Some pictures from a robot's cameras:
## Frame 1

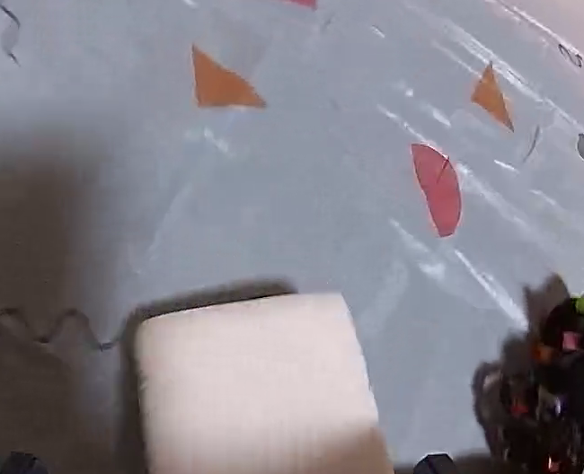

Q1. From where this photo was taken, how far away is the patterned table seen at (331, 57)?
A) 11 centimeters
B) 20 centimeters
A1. B

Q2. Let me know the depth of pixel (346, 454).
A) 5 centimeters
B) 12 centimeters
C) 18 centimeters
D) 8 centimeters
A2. B

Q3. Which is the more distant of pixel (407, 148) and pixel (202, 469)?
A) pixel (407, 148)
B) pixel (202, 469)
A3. A

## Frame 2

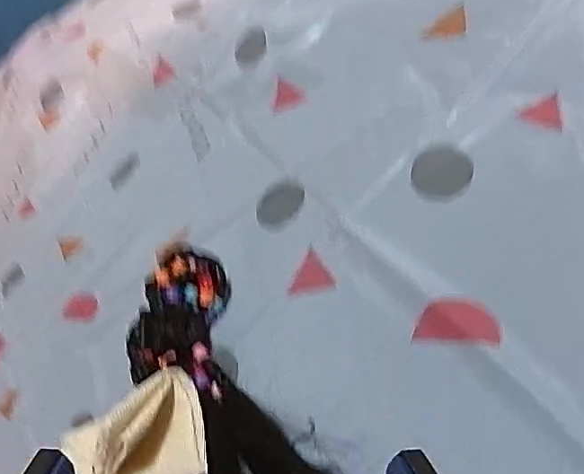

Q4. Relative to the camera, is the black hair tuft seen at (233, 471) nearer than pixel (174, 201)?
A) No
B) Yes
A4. B

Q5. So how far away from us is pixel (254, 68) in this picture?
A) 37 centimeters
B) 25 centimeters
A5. A

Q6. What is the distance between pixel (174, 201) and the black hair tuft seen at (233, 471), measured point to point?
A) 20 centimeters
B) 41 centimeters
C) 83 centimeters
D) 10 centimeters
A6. A

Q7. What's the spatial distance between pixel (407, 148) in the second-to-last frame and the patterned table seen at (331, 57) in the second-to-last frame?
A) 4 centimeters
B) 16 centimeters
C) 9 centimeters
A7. A

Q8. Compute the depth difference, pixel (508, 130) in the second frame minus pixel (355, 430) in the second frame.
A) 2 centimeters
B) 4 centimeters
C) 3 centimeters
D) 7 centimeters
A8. B

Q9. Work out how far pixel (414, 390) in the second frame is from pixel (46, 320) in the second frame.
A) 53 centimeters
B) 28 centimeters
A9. B

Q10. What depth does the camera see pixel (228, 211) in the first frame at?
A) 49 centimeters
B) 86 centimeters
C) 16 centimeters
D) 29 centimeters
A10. C

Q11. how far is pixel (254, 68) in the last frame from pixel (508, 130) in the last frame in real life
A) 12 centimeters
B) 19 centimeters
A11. B

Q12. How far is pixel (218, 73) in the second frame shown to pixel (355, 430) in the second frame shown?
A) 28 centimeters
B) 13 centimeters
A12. A

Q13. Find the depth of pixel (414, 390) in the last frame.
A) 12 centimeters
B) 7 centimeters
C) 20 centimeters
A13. C

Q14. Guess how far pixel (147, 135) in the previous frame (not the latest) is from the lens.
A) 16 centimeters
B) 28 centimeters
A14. A

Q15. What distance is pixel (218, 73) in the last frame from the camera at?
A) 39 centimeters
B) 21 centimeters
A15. A

